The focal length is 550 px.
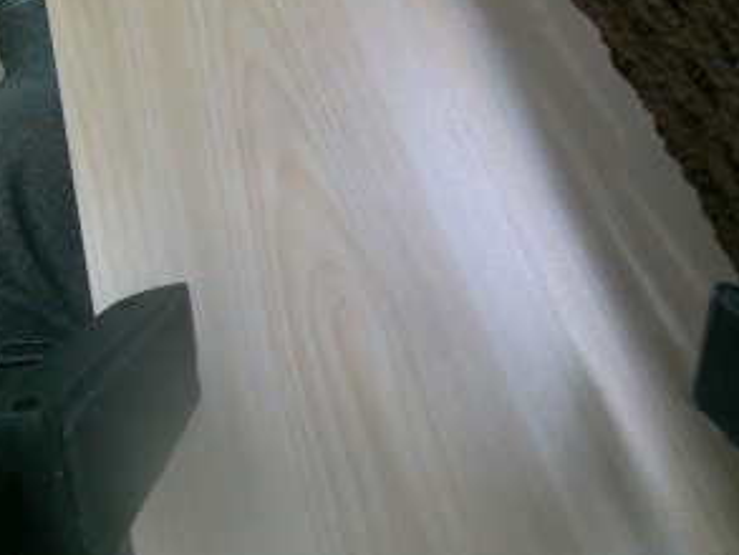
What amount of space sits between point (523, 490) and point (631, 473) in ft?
0.09

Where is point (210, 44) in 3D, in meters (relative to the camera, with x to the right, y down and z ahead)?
(-0.057, -0.084, 0.199)

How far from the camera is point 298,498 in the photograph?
0.14 metres

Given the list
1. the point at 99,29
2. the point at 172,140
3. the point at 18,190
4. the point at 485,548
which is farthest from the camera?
the point at 18,190

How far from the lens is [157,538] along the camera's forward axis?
14.8cm

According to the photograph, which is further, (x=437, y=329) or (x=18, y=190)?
(x=18, y=190)

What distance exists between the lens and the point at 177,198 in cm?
18.0

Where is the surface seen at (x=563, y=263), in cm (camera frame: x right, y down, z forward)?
(5.4, -0.4, 14.8)

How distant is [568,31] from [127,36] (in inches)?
6.28

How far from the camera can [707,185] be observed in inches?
5.45

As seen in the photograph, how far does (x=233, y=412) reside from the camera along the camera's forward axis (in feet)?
0.51

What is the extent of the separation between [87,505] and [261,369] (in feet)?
0.30

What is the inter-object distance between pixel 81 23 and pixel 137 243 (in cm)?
10.2

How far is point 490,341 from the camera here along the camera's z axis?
0.15 metres

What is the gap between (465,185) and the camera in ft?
0.53

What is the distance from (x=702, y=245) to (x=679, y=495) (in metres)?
0.06

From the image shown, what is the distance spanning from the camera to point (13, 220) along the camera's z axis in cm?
28.1

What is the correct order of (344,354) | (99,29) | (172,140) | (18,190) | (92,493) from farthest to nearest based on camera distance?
(18,190) > (99,29) > (172,140) > (344,354) > (92,493)

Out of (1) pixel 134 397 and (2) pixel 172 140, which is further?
(2) pixel 172 140

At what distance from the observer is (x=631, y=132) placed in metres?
0.16

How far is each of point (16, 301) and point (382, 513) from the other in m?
0.23

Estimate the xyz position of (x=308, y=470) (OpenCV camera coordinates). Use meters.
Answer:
(-0.016, 0.051, 0.145)
